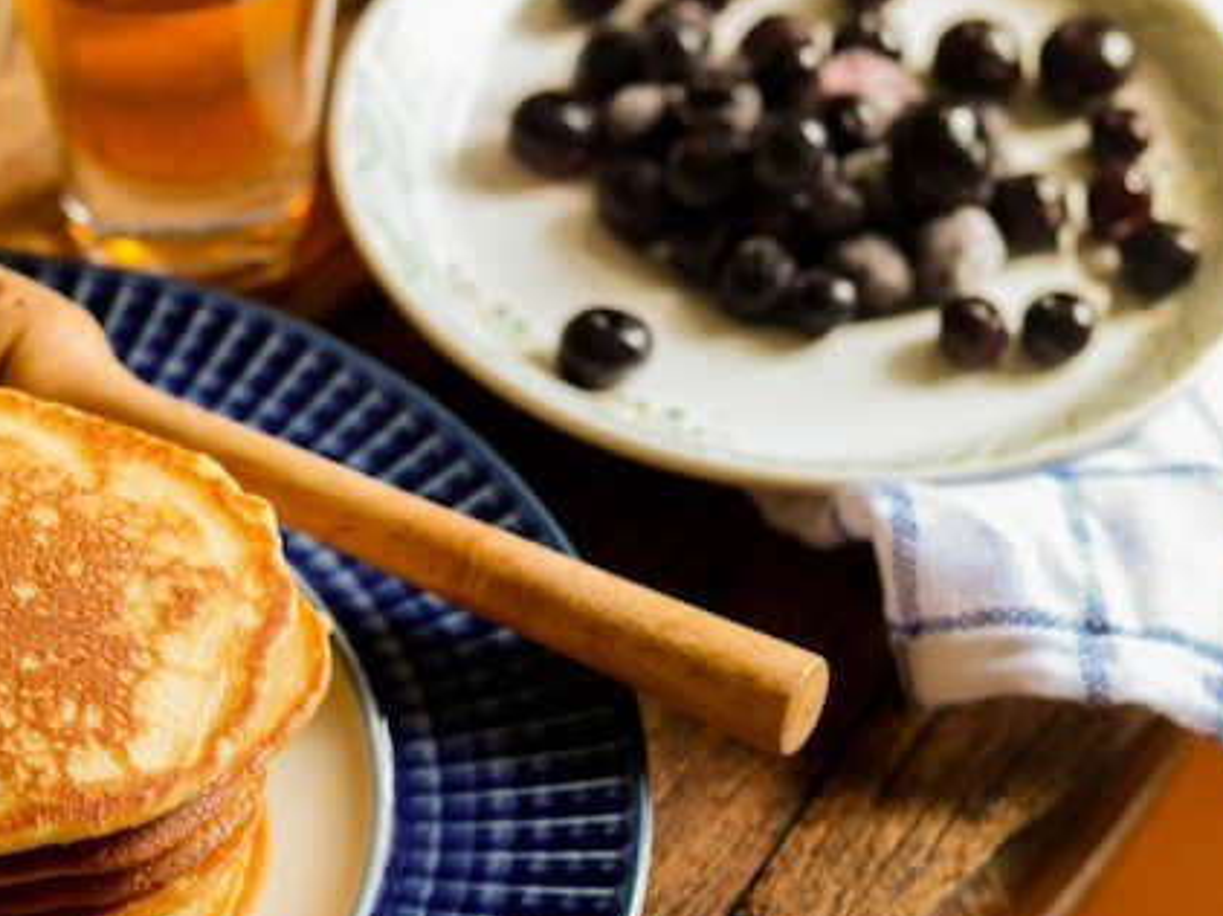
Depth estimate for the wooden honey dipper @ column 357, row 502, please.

0.502 m

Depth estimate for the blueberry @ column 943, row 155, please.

0.583 m

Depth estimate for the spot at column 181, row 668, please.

0.449 m

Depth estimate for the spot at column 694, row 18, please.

0.630 m

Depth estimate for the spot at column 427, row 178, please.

0.608 m

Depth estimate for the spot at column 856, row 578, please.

0.542 m

